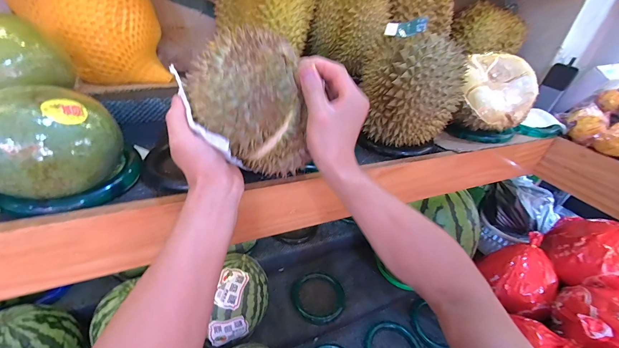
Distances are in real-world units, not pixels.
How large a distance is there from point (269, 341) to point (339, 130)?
0.597 meters

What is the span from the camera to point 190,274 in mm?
251

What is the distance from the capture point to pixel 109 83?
452 millimetres

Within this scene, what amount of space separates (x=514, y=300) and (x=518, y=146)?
0.400 m

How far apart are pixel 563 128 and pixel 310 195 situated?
25.35 inches

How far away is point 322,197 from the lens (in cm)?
42.9

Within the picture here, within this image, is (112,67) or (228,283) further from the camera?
(228,283)

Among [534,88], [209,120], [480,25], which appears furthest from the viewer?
[480,25]

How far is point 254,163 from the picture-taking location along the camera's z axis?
1.149 feet

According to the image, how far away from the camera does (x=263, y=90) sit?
0.285m

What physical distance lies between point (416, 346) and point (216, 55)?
78.6cm

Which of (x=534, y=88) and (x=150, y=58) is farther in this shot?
(x=534, y=88)

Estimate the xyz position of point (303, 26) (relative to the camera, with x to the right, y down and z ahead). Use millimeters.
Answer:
(-11, -275, 515)

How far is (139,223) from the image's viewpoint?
329 millimetres

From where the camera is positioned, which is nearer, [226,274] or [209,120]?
[209,120]

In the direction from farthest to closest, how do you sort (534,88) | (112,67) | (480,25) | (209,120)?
(480,25), (534,88), (112,67), (209,120)

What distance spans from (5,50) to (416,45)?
502mm

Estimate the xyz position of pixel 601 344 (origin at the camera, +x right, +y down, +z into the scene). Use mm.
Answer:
(563, 329, 533)

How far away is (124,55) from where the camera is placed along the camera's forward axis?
0.441 meters

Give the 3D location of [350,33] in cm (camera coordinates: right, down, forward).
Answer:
(8.3, -28.3, 55.7)

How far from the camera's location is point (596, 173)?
0.579 meters

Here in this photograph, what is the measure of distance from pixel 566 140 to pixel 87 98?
2.929ft

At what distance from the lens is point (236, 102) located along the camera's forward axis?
0.275 metres
